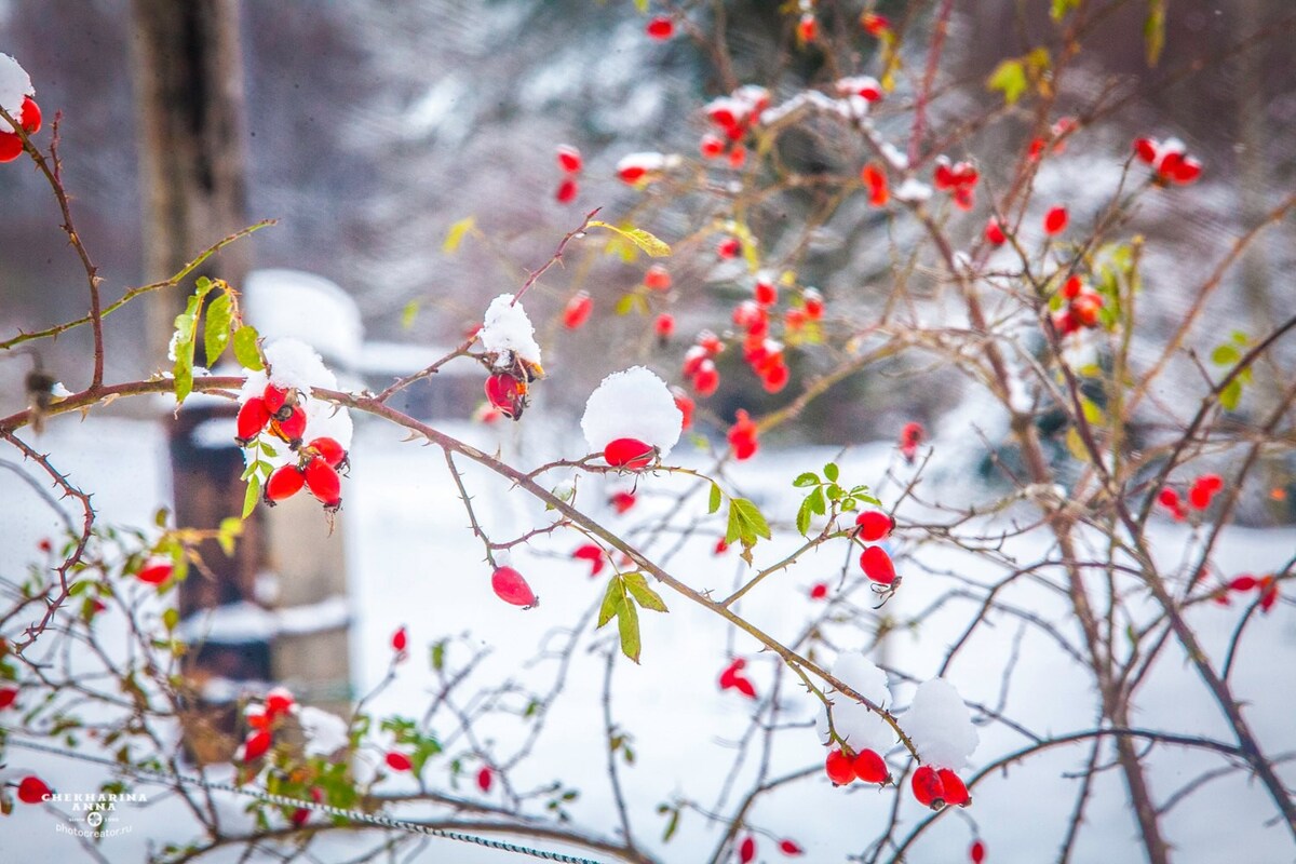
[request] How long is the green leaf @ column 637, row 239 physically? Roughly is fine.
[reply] Probably 3 centimeters.
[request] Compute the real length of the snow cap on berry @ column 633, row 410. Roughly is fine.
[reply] I'd say 4 centimeters.
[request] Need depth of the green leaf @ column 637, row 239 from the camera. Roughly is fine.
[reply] Looks like 44 centimeters.
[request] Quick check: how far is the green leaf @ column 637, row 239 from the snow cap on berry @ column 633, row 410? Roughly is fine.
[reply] Roughly 7 centimeters.
